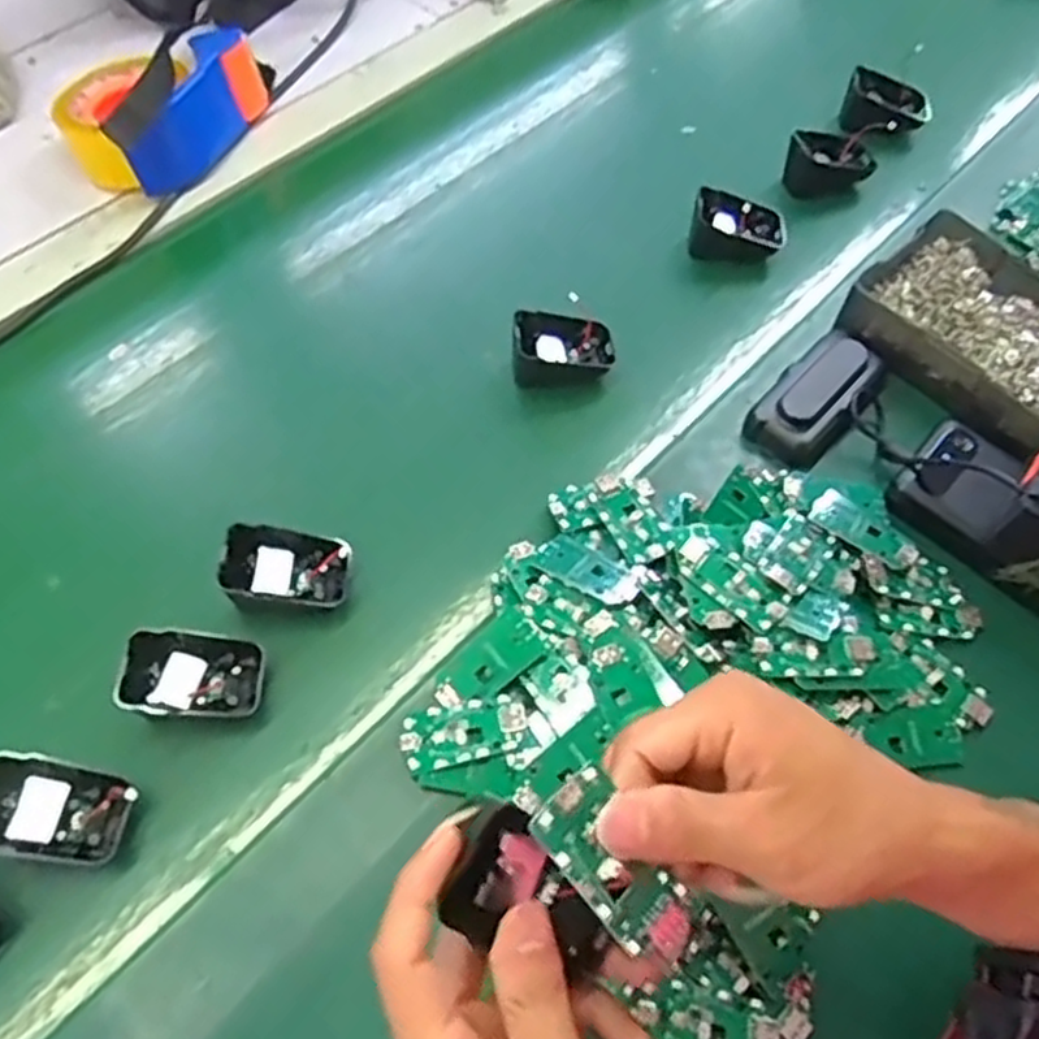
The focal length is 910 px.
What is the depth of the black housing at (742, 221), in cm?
67.3
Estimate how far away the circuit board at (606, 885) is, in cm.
29.9
